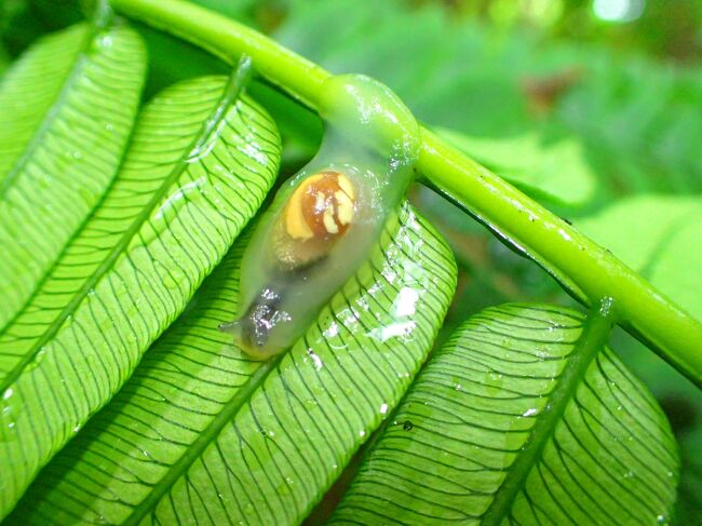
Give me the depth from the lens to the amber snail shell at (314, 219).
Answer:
Roughly 0.095 metres.
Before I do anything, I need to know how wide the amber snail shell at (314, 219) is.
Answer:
Around 0.007 metres across.
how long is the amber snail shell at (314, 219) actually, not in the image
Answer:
Estimated 0.011 metres.
